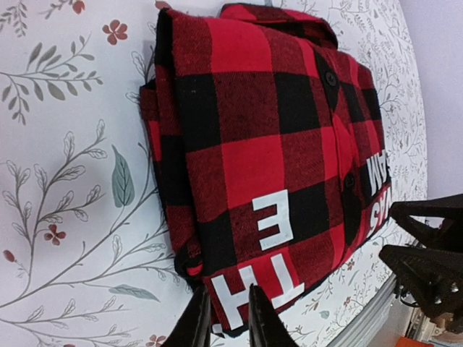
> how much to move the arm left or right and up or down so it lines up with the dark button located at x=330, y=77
79 mm to the right, 78 mm up
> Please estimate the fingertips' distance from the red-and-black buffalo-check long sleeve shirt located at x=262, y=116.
Approx. 96 mm
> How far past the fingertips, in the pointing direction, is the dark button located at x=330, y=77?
Approx. 128 mm
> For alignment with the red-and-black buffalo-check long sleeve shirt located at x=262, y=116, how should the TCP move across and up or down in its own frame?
19 mm to the right, 56 mm up
